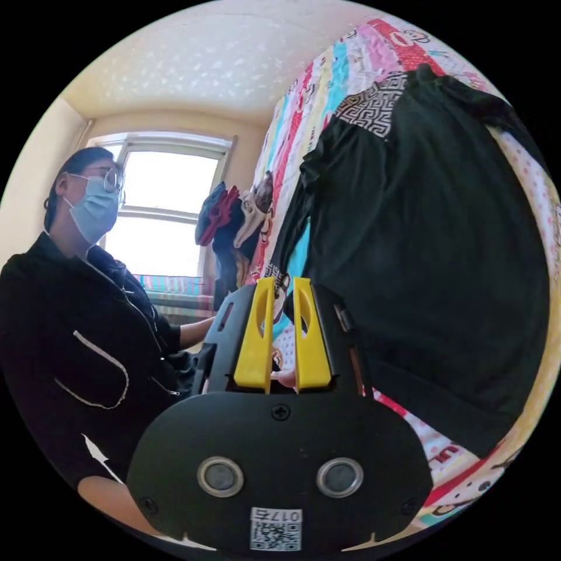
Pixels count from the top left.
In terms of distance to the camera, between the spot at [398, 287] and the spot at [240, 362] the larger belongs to the spot at [398, 287].
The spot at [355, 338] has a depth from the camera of seven centimetres.
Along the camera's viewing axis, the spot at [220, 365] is six centimetres out.
